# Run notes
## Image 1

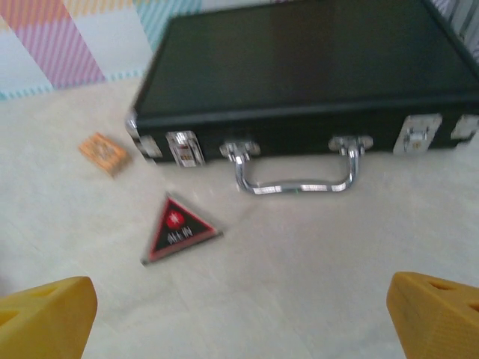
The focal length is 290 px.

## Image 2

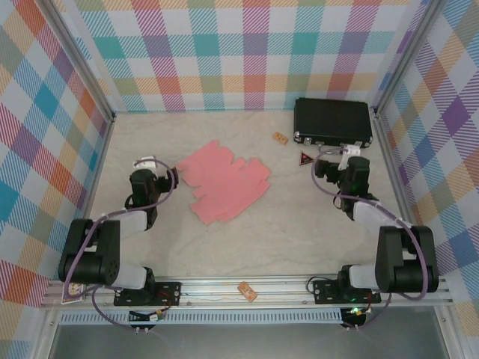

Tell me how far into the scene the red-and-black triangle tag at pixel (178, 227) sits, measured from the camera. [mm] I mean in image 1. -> 249 mm
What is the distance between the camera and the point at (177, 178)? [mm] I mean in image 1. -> 293 mm
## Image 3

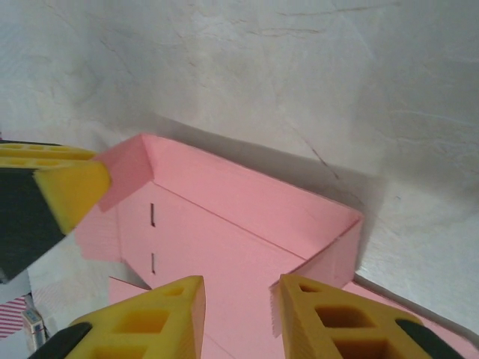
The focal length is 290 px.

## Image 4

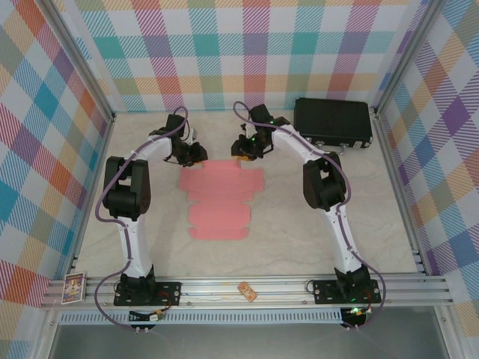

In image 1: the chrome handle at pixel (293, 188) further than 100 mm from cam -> Yes
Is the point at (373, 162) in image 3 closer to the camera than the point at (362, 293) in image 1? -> Yes
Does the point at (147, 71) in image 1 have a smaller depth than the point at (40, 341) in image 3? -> Yes
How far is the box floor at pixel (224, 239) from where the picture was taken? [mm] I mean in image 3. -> 177 mm
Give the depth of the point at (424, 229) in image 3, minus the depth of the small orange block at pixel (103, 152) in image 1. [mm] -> -202 mm
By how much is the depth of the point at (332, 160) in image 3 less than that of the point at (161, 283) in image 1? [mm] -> 103 mm
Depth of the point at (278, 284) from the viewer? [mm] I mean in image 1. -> 215 mm
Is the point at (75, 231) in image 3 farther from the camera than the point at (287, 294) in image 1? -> Yes
